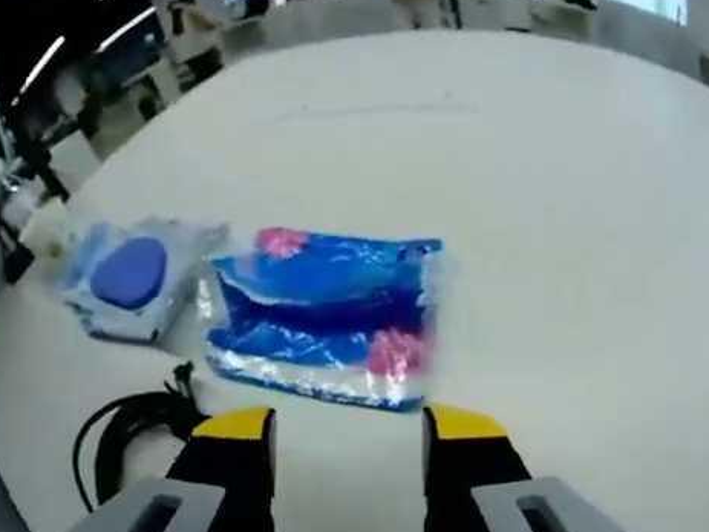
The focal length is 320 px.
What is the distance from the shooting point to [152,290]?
0.215 meters

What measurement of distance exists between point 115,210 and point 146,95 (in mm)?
4440

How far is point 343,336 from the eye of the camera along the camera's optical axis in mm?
164

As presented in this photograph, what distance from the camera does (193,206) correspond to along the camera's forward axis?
11.89 inches

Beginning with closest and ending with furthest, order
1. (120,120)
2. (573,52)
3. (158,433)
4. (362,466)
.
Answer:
1. (362,466)
2. (158,433)
3. (573,52)
4. (120,120)

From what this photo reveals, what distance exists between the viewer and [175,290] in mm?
209

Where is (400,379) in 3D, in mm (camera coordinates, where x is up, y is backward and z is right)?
(-54, -148, 22)

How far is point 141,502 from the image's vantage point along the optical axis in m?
0.044

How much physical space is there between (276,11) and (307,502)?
123.0 centimetres

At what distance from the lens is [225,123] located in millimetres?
453

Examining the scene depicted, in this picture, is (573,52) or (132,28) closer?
(573,52)

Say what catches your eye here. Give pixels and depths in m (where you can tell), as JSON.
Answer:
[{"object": "printed packet", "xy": [326, 310], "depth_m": 0.165}, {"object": "cable", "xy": [127, 434]}]

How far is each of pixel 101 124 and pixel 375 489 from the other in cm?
526.0

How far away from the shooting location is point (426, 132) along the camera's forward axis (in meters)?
0.307

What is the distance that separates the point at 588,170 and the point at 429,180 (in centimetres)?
15.6

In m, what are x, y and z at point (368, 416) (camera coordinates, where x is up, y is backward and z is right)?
(-0.072, -0.145, 0.007)

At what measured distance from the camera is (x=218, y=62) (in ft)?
8.119

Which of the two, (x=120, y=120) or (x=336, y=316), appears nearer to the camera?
(x=336, y=316)
